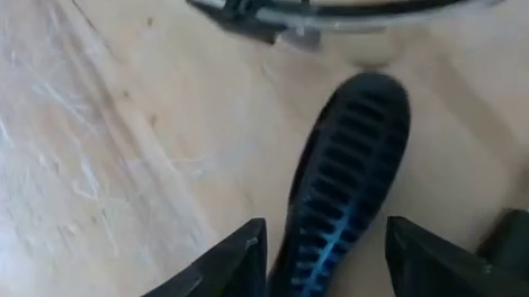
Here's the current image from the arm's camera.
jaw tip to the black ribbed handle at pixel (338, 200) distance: 0.5 in
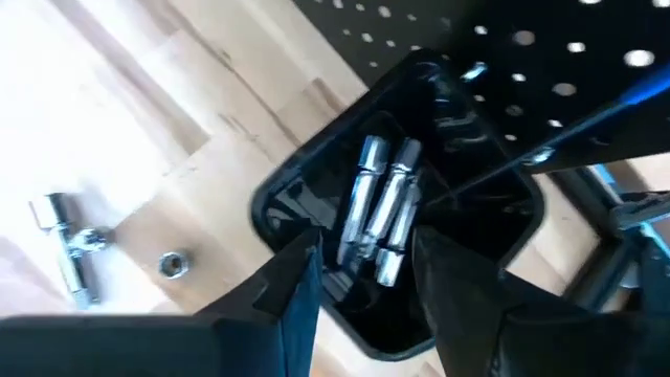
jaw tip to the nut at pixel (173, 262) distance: 5.7 in
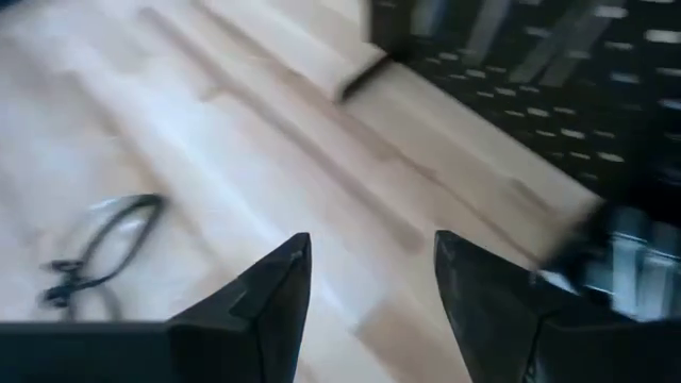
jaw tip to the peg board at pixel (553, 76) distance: 7.0 in
